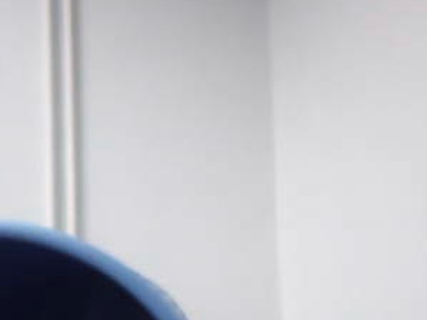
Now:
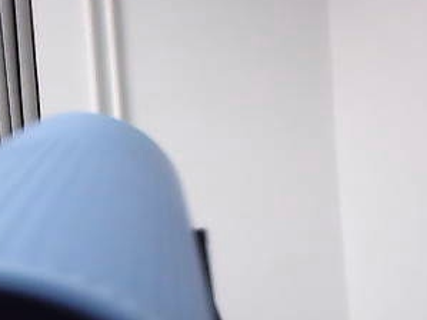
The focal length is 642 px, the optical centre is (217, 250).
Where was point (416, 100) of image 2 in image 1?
[353, 211]
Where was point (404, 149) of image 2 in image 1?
[342, 253]
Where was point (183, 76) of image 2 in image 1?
[140, 173]
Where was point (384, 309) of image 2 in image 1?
out of view
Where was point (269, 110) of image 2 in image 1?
[218, 209]
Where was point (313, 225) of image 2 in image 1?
[256, 319]
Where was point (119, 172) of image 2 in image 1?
out of view
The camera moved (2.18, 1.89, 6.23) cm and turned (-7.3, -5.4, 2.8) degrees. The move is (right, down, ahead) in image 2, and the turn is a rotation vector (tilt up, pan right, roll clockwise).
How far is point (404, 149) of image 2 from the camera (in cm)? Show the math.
Match in image 1: (342, 253)
Lens distortion: small
With the camera's turn undone = (342, 253) rotated by (7.3, 5.4, -2.8) degrees = (406, 162)
Parallax in y = 162 - 149 = 13 px
Pixels from centre = 162 - 250 = -88 px
Depth = (focal length · move down - pixels from centre · move ahead) / parallax = (642 · 1.89 - (-88) · 6.23) / 13 = (1213.38 - (-548.24)) / 13 = 1761.62 / 13 = 135.5 cm
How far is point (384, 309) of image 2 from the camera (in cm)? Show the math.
Match in image 1: out of view, so can't triangulate
Estimated depth ≈ 146.0 cm
